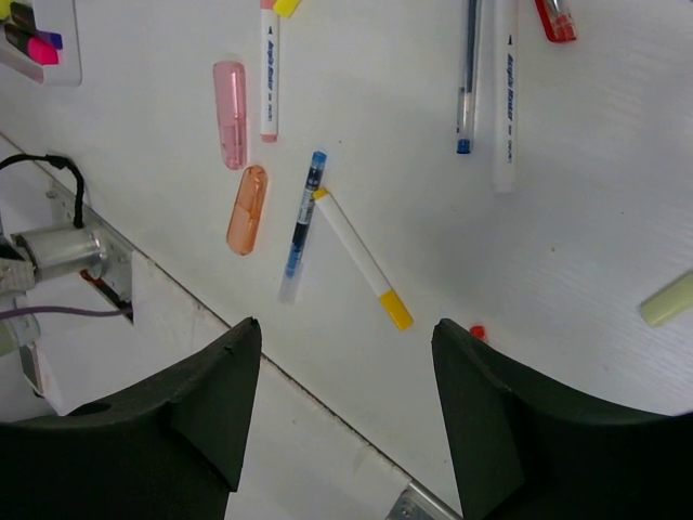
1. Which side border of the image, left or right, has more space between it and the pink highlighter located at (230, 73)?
right
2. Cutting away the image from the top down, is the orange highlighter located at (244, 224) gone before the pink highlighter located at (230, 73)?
no
